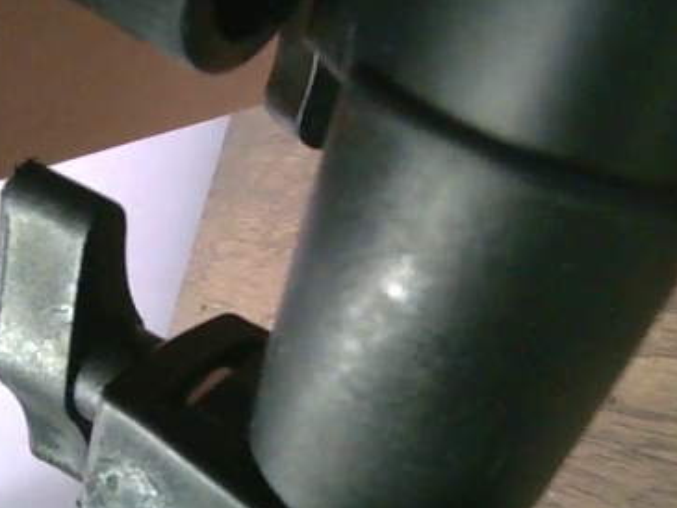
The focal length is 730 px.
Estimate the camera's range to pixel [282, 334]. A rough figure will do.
2 inches
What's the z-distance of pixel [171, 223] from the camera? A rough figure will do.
27 inches
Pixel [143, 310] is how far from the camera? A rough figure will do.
26 inches
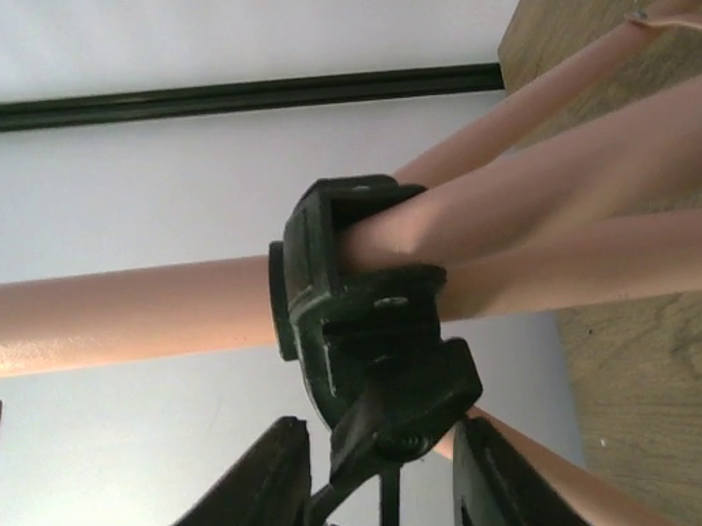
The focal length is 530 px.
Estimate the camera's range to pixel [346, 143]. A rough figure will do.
29 inches
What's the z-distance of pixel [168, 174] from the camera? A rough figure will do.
28 inches
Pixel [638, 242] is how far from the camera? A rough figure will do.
4 inches
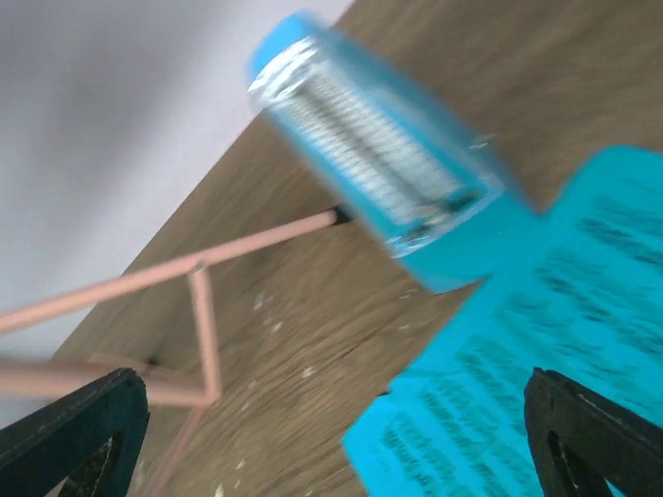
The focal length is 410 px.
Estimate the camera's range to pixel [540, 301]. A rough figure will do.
10 inches
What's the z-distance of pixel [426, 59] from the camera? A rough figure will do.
16 inches
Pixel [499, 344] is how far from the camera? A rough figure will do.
11 inches
